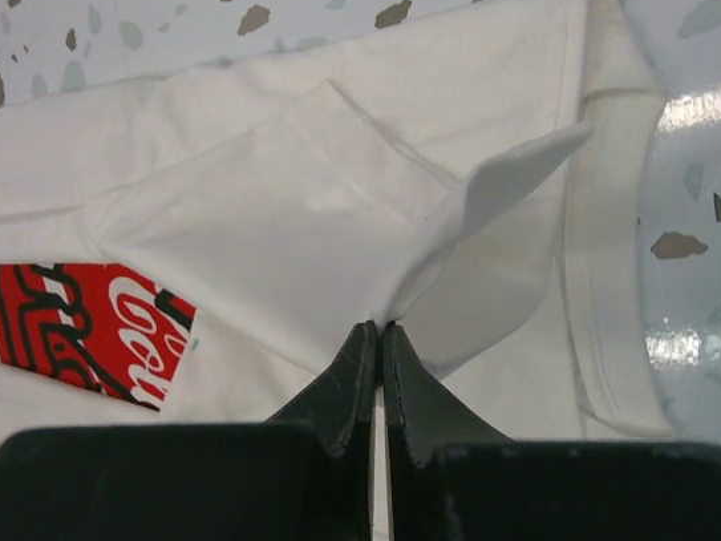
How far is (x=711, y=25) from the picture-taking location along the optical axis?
0.654 feet

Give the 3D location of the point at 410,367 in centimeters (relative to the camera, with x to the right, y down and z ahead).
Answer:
(1.0, 2.0, 10.8)

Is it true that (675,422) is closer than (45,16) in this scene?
Yes

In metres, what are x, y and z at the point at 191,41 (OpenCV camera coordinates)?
(-0.092, -0.125, 0.290)

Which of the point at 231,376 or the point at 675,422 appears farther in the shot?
the point at 231,376

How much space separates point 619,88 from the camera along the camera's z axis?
21.4 cm

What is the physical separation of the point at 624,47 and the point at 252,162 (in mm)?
184

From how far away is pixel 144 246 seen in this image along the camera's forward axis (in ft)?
0.98

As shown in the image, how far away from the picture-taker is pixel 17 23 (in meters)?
0.34

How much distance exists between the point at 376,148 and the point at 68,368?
265 mm

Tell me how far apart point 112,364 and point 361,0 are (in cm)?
26.8

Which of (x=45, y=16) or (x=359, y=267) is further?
(x=45, y=16)

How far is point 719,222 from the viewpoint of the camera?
0.679 ft

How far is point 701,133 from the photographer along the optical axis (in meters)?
0.20

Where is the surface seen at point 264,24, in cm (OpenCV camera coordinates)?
(-4.9, -12.7, 27.2)

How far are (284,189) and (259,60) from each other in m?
0.07

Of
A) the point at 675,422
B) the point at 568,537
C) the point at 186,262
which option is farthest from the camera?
the point at 186,262

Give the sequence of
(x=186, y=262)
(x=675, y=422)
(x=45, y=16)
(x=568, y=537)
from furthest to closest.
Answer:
(x=45, y=16)
(x=186, y=262)
(x=675, y=422)
(x=568, y=537)

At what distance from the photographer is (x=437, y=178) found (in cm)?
24.5

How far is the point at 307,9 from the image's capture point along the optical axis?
0.26 meters

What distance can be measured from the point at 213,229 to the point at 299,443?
26.5 centimetres

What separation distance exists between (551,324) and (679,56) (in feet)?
0.41

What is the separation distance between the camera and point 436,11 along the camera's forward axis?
239mm
